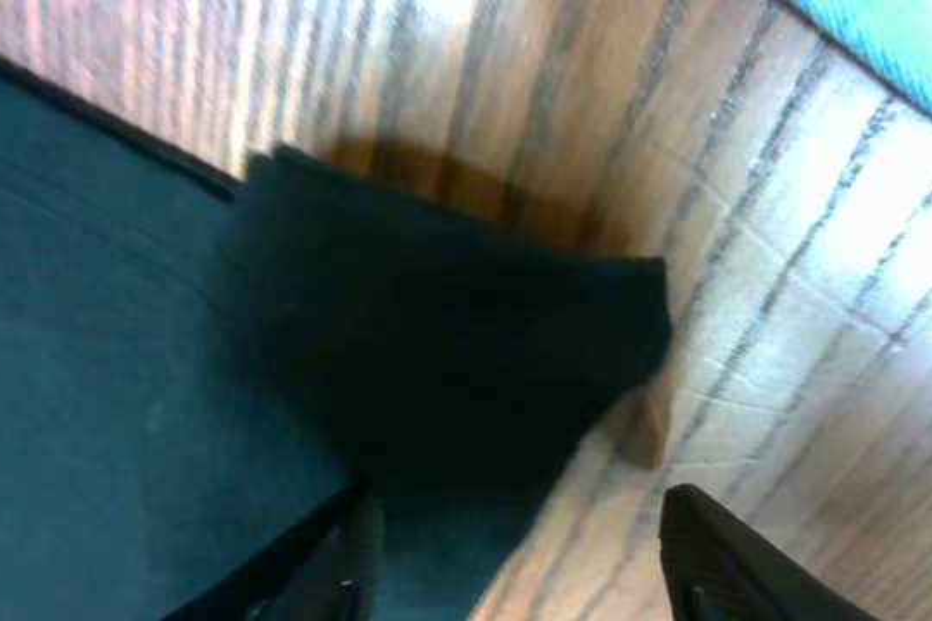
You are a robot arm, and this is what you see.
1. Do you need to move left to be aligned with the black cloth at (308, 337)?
yep
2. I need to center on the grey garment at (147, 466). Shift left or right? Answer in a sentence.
Pretty sure it's left.
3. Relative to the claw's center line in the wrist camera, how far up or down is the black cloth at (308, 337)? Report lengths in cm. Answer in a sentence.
That's 2.7 centimetres up, gripper frame.
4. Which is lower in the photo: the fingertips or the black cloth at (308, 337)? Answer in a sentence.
In the photo, the fingertips appear lower than the black cloth at (308, 337).
